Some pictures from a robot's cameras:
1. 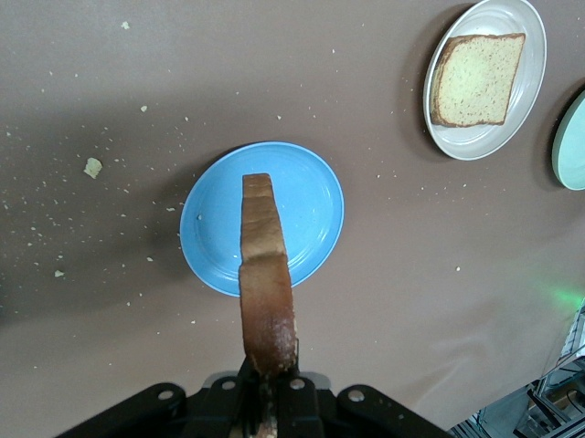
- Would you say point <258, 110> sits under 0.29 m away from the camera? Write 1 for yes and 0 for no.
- 0
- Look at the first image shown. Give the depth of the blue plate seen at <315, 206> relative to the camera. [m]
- It's roughly 0.446 m from the lens.
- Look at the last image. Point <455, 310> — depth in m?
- 0.674 m or so.
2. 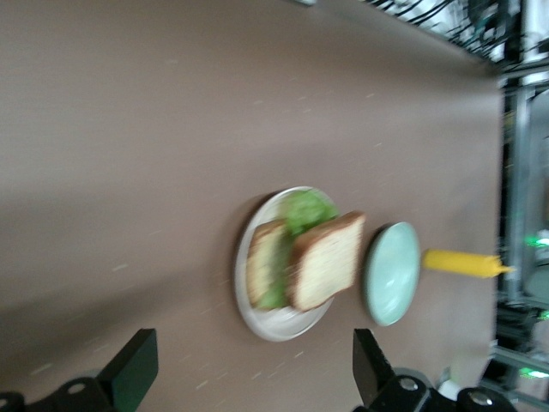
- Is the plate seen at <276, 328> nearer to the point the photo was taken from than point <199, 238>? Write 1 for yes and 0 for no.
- 0
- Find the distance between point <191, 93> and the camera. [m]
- 0.336 m or so.
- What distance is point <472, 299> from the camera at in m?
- Depth: 1.151 m.
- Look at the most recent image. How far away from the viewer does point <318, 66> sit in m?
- The camera is 0.478 m from point <318, 66>.
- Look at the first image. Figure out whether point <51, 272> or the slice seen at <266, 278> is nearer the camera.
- The slice seen at <266, 278>.
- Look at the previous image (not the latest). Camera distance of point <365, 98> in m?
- About 0.419 m.
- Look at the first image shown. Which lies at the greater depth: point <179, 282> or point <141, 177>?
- My answer is point <179, 282>.
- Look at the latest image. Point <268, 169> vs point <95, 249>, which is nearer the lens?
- Point <95, 249> is closest.
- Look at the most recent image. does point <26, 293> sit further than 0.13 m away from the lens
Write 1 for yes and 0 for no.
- 1
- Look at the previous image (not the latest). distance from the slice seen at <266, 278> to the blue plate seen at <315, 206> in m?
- 0.328 m
